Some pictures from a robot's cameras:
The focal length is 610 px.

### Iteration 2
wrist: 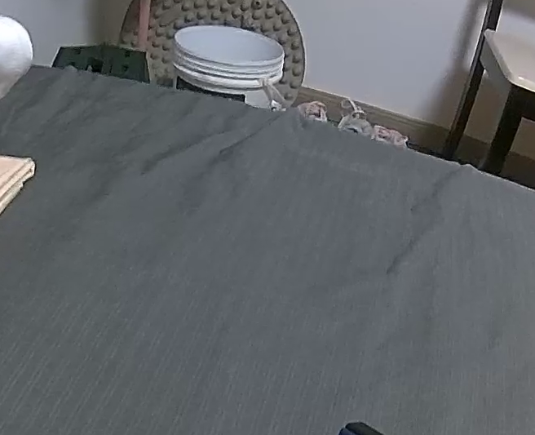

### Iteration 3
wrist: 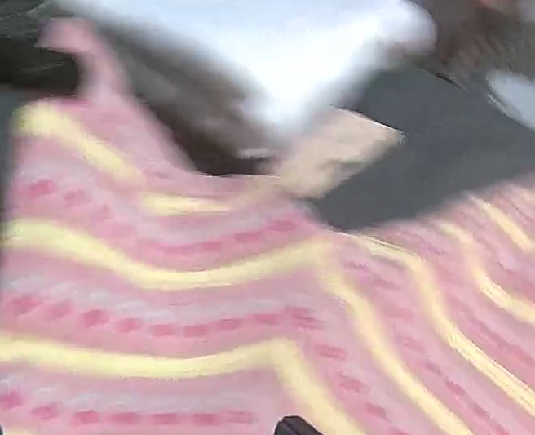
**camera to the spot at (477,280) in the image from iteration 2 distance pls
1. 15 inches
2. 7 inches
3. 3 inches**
1

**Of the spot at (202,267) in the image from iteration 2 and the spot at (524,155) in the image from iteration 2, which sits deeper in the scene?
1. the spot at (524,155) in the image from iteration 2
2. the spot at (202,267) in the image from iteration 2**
1

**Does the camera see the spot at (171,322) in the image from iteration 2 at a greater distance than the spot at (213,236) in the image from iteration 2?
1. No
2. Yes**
1

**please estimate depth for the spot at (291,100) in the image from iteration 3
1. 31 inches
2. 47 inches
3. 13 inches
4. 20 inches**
3

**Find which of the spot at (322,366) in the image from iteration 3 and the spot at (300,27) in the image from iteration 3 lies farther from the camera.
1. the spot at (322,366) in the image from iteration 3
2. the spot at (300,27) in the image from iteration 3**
2

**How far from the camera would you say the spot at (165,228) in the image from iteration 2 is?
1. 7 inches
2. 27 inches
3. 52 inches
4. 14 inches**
4

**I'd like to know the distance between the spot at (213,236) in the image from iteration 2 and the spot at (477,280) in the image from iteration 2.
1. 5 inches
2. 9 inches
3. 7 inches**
3

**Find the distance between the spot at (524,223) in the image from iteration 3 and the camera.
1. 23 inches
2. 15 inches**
2

